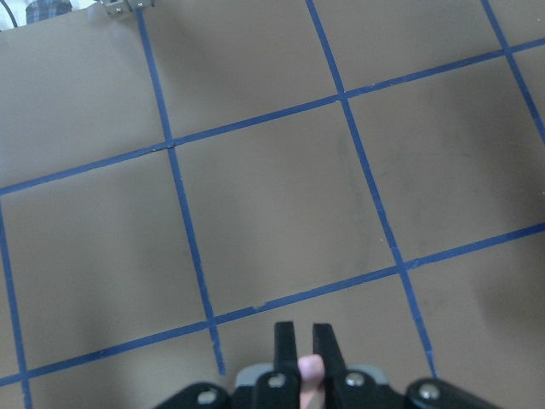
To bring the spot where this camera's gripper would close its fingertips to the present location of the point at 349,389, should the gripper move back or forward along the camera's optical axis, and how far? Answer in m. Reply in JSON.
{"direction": "back", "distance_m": 0.052}

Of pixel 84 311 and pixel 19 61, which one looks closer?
pixel 84 311

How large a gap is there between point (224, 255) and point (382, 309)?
207mm

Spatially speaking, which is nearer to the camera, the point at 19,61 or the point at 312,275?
the point at 312,275

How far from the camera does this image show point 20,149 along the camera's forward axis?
1.771 feet

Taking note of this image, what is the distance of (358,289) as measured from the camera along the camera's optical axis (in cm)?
48.8

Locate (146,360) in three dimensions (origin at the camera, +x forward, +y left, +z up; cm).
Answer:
(48.3, 15.5, -19.1)

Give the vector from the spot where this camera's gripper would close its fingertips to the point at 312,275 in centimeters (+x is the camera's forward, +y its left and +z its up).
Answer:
(33.3, -3.5, -3.1)

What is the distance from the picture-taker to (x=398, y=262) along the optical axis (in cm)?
49.2

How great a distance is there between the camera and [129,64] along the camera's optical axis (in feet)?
1.827

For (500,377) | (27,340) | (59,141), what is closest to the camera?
(500,377)

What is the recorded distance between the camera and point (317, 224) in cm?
50.5

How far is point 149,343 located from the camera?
48.7cm

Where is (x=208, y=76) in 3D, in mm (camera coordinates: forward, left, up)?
(549, 92, 178)

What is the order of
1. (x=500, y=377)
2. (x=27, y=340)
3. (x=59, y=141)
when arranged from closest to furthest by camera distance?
(x=500, y=377) → (x=27, y=340) → (x=59, y=141)

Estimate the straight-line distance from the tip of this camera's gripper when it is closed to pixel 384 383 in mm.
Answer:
47

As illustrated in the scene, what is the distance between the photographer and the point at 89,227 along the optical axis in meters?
0.516

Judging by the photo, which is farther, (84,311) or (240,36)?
(240,36)

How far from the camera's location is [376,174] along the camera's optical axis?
1.686ft

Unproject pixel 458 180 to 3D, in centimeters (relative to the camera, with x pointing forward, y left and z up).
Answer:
(50.8, -23.6, 3.1)

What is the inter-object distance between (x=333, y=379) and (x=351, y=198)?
40.6 centimetres

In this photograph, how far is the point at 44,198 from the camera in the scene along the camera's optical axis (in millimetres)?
526

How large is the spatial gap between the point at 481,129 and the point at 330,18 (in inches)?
10.06

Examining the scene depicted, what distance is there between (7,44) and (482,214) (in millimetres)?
699

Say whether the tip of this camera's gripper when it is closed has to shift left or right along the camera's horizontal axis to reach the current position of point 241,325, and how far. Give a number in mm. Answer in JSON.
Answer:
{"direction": "left", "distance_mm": 52}

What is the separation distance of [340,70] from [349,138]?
99 millimetres

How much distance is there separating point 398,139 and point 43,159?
478mm
